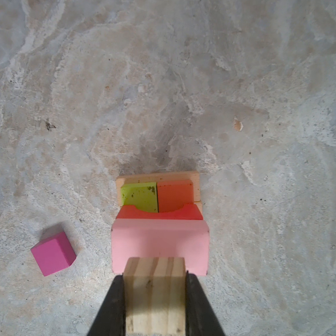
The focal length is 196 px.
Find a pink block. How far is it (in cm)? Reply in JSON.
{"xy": [159, 246], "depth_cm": 11.8}
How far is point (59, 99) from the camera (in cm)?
18.2
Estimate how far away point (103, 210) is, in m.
0.197
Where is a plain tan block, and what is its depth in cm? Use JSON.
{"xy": [155, 291], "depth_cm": 8.7}
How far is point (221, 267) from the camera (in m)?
0.202
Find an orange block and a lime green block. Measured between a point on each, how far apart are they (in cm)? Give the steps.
Orange block: at (175, 194), depth ~ 16.2 cm
Lime green block: at (139, 197), depth ~ 16.3 cm
Gap in the image plane ~ 2.9 cm
Depth gap = 16.3 - 16.2 = 0.1 cm
Distance = sqrt(gap in the image plane**2 + depth gap**2) = sqrt(2.9**2 + 0.1**2) = 2.9 cm
